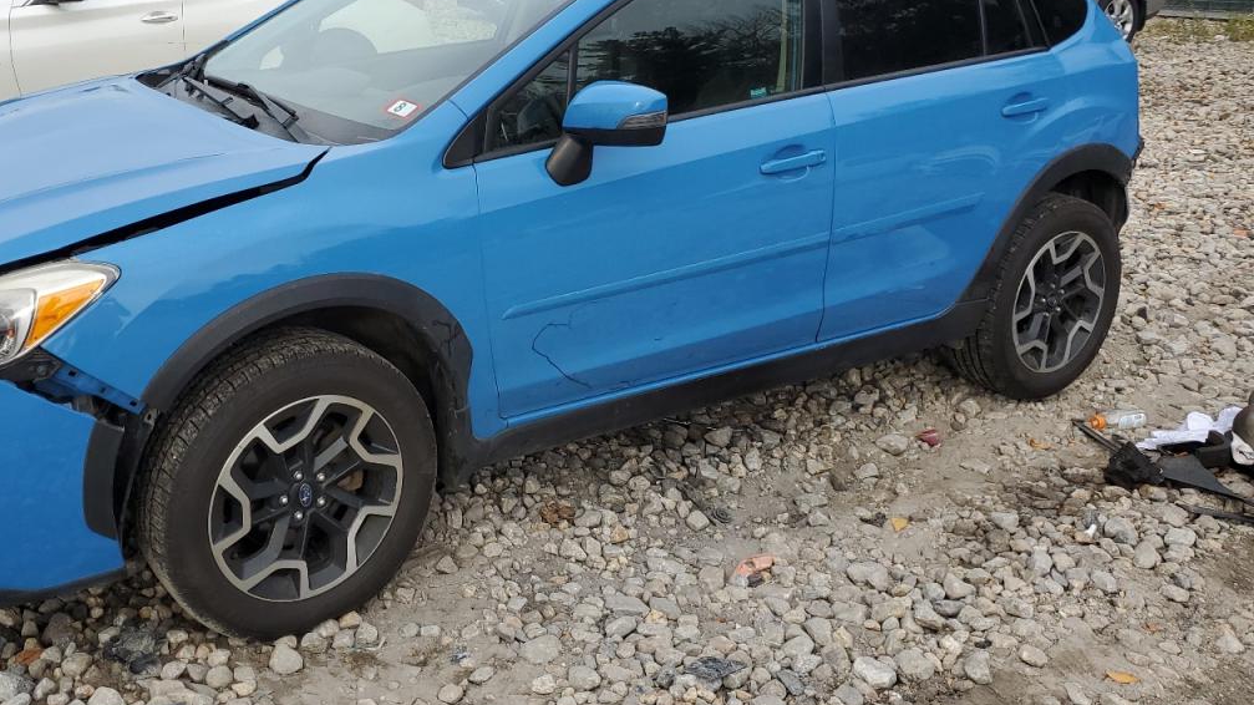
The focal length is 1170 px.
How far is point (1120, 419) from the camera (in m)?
4.328
